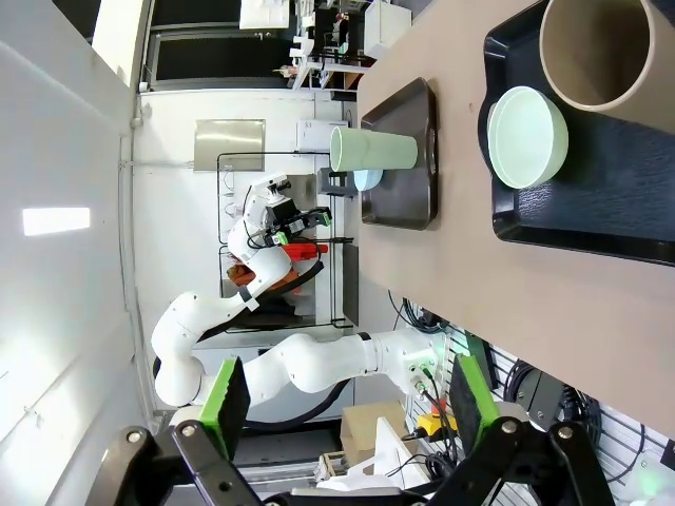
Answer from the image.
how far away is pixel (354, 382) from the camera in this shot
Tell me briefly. Depth: 14.3 feet.
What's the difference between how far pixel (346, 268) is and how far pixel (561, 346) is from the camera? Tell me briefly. It's 13.3 feet deeper.
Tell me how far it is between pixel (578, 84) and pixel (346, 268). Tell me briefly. Close to 13.9 feet.
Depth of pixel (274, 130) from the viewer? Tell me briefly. I'd say 13.1 feet.
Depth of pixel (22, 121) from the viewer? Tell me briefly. It's roughly 5.1 feet from the lens.
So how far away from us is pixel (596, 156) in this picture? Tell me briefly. Its depth is about 1.0 feet.
